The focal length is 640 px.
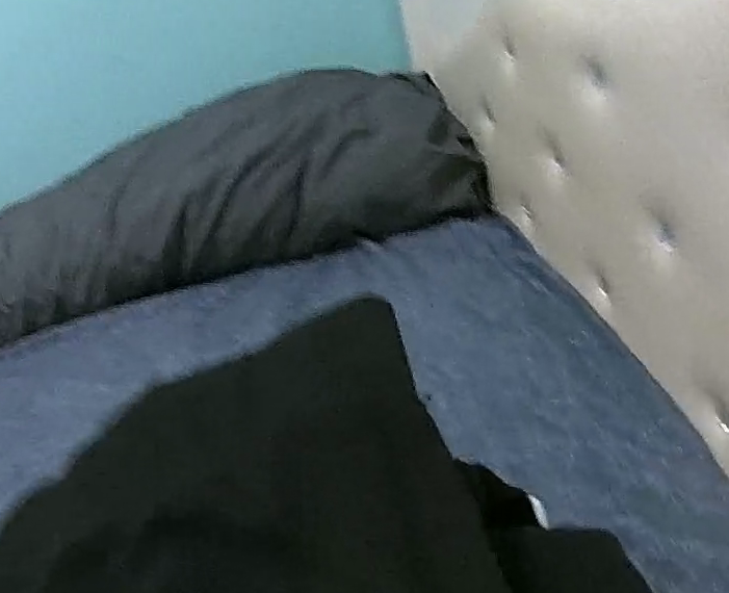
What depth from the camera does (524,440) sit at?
18.64 inches

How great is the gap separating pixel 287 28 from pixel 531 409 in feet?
2.889

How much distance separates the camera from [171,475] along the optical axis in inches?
6.98

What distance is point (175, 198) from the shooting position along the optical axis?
0.823m

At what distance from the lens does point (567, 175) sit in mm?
589

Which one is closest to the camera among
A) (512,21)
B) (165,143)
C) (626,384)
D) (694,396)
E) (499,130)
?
(694,396)

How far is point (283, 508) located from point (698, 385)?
377mm

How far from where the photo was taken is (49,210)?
2.912 ft

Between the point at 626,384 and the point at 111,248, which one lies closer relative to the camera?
the point at 626,384

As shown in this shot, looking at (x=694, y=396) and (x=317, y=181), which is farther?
(x=317, y=181)

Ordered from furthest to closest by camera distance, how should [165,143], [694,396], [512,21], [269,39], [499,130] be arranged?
[269,39] → [165,143] → [499,130] → [512,21] → [694,396]

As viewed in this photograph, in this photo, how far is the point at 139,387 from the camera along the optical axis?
69.8 cm

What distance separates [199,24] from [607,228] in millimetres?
850

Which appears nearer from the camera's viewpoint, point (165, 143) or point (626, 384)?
point (626, 384)

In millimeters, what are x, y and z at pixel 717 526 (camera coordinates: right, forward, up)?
(228, 350, -134)

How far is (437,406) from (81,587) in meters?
0.414

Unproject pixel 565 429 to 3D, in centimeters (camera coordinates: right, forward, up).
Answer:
(15.4, 47.0, -9.7)

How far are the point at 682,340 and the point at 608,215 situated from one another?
132mm

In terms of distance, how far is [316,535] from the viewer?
14.5 centimetres

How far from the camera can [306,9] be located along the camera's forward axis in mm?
1090

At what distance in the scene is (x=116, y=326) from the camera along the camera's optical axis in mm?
830

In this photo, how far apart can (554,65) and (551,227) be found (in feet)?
0.595

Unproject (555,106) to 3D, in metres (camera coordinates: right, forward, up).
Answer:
(0.173, 0.573, 0.187)
